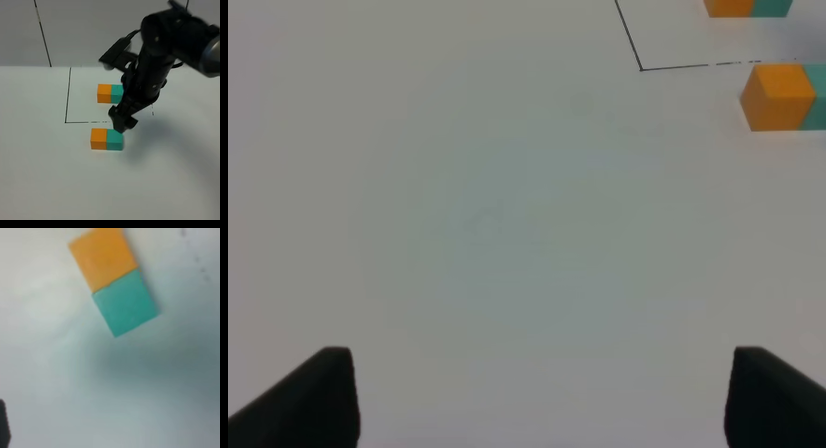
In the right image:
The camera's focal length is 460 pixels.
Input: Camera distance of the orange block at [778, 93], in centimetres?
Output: The orange block at [778, 93] sits about 37.0 cm away.
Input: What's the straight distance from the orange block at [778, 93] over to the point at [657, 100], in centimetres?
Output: Straight line: 9.4 cm.
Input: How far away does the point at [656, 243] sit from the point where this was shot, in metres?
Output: Approximately 0.328 m.
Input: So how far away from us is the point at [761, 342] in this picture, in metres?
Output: Looks like 0.288 m.
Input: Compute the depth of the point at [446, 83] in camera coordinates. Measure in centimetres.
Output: The point at [446, 83] sits about 42.4 cm away.
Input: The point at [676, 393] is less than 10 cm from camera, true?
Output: no
